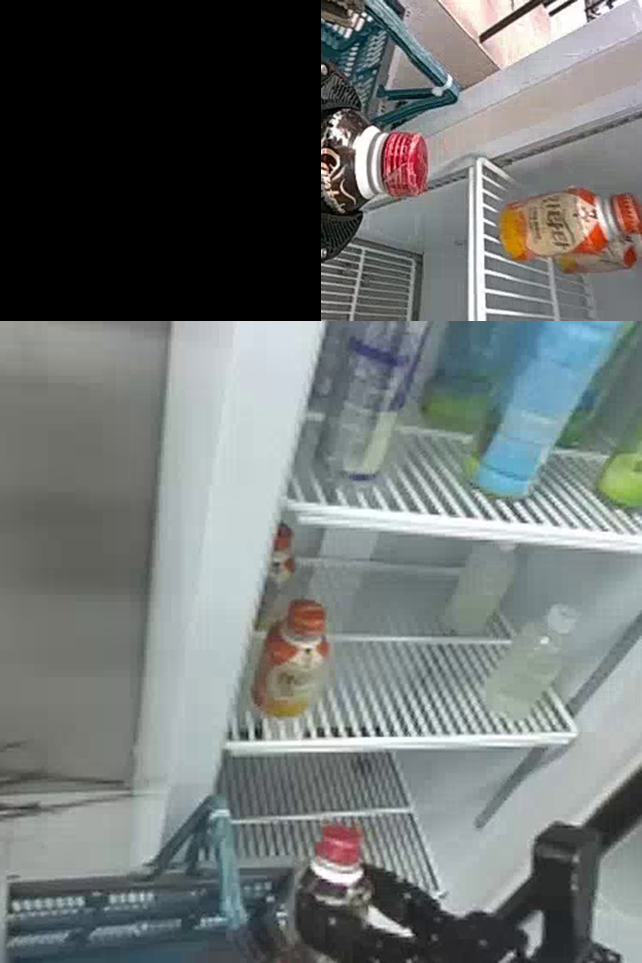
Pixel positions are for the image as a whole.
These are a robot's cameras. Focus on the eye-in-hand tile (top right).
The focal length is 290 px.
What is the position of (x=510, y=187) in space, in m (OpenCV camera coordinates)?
(0.035, 0.035, 0.376)

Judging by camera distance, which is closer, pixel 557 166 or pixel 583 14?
pixel 557 166

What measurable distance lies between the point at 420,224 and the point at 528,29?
5.014 ft

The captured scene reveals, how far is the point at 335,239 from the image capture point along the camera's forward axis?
0.135 m

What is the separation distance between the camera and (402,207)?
0.489 meters

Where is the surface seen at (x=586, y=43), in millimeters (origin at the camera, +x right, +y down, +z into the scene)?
(82, -92, 235)

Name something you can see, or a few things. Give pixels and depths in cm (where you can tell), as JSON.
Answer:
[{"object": "white wire shelf", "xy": [478, 234]}, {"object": "similar bottle", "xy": [603, 259], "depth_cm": 37.4}]

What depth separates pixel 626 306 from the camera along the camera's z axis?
0.489m

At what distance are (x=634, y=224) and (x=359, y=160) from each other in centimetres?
23.3

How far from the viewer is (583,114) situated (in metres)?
0.287

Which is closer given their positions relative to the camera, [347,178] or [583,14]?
[347,178]

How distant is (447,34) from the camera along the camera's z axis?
1019 millimetres

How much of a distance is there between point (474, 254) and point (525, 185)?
0.157 meters

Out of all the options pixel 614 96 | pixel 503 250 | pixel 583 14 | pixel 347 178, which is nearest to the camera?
pixel 347 178

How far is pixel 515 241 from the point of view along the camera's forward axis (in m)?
0.300

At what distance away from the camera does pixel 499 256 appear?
0.308 meters

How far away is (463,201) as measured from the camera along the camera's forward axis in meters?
0.460

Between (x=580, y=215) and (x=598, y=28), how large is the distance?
6.14 inches
